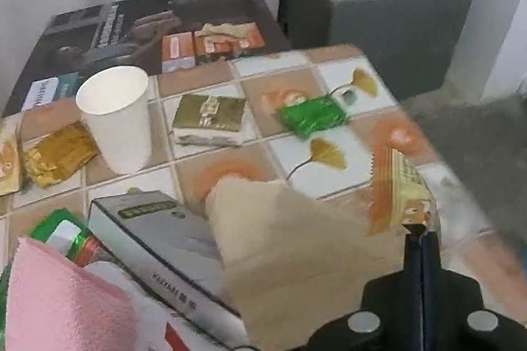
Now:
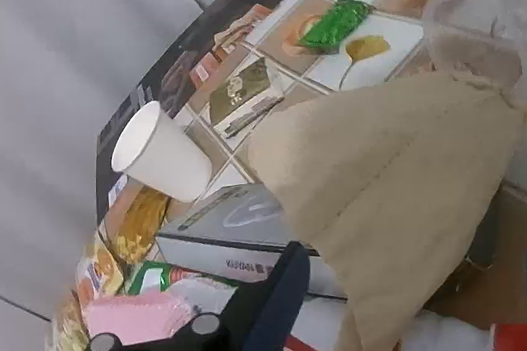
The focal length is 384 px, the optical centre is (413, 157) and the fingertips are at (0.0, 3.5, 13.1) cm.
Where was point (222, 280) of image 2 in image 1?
[141, 284]
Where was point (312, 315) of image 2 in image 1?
[200, 341]
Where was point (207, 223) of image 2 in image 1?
[146, 226]
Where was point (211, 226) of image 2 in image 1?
[150, 232]
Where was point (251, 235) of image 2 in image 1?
[187, 267]
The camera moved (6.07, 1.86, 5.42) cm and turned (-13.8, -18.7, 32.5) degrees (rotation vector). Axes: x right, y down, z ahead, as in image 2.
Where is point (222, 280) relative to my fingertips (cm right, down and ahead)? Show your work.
In image 1: (141, 284)
Lens distortion: significant, but it mostly cancels in the depth
Without the rotation = (141, 284) rotated by (13.8, 18.7, -32.5) degrees = (368, 252)
Disparity in x = 368 - 222 = 146 px
Pixels from centre = 368 - 413 = -45 px
Depth = (focal length · move right - pixels from centre · move ahead) / disparity = (384 · 6.07 - (-45) · 5.42) / 146 = (2330.88 - (-243.9)) / 146 = 2574.78 / 146 = 17.6 cm
Right of the camera ≈ -10.1 cm
Down from the camera ≈ 6.5 cm
Offset = (right, down, depth) - fingertips = (-10.1, 6.5, 17.6) - (0.0, 3.5, 13.1) = (-10.1, 3.0, 4.5) cm
Would closing now pinch that exact spot? no
